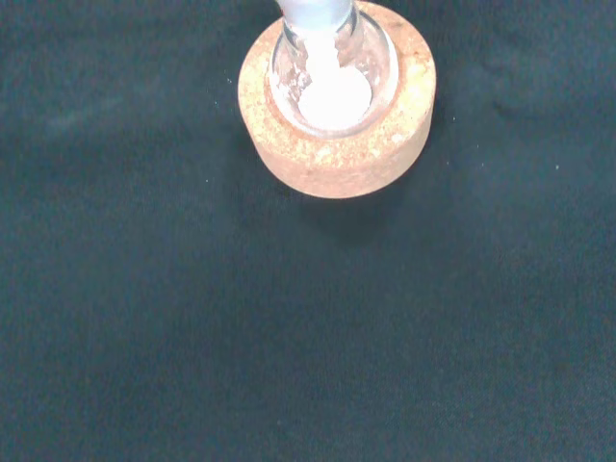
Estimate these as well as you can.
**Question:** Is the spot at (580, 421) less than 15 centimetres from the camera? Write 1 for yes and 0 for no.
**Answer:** 0

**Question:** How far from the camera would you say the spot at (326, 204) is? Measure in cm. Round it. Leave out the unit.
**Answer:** 25

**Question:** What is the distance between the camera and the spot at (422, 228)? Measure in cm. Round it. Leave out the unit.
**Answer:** 24

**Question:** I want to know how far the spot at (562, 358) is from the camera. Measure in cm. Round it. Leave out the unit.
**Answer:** 22

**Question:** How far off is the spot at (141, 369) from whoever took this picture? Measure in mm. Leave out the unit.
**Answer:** 233

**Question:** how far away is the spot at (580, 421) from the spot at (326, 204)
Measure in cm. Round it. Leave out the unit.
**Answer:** 12

